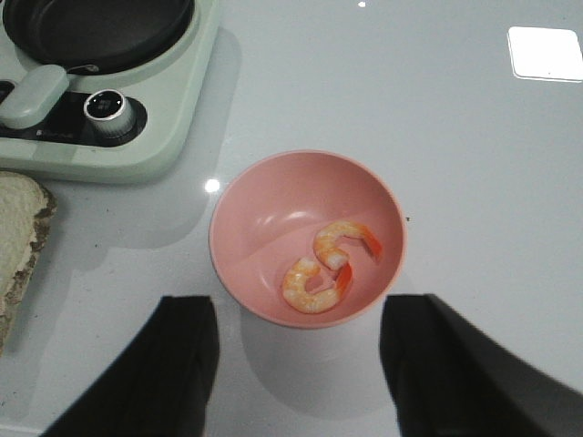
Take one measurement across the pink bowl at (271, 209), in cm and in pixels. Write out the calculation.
Actual size ≈ 13.1 cm
Edges: (212, 223), (403, 255)
Size in pixels = √((403 − 212)² + (255 − 223)²) = 194 px
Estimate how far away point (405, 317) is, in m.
0.10
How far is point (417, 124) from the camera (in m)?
0.42
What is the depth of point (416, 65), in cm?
46.0
